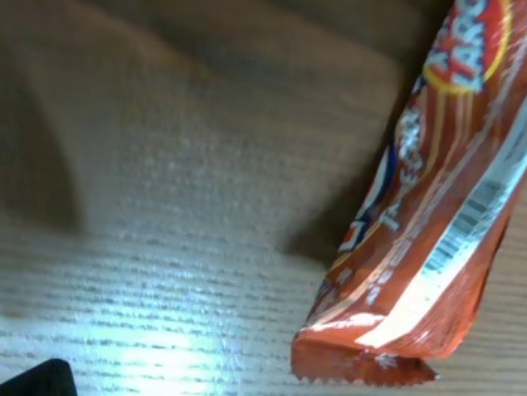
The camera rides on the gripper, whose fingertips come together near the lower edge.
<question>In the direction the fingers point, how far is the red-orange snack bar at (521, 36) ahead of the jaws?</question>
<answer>Something like 0.049 metres.</answer>
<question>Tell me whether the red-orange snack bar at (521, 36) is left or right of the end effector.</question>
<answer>I'd say right.</answer>
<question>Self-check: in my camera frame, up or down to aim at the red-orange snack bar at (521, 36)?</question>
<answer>Up from the camera's view.</answer>
